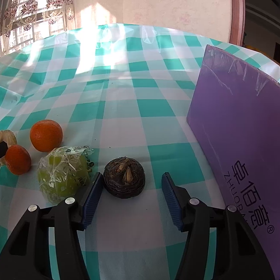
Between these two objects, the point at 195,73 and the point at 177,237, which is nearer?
the point at 177,237

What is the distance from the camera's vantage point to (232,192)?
0.301 feet

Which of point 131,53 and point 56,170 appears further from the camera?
point 131,53

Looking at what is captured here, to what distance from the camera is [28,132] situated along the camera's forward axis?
168mm

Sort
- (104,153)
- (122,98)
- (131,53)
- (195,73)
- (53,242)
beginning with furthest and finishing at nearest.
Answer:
(131,53) > (195,73) > (122,98) > (104,153) > (53,242)

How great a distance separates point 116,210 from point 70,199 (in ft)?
0.160

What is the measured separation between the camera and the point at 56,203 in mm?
93

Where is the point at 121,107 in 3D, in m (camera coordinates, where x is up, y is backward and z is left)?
(0.054, -0.215, 0.030)

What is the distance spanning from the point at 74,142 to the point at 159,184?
0.117 metres

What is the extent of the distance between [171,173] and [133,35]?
1.534 ft

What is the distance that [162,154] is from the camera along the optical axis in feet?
0.499

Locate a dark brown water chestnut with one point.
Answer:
(124, 176)

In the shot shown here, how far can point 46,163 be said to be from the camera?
9.1 centimetres

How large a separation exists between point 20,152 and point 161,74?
36.5 centimetres

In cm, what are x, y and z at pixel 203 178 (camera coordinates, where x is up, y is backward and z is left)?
(-4.2, -13.0, -7.1)

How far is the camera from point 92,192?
8.5 centimetres

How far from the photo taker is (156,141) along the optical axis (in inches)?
6.52

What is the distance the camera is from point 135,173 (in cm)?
10.5
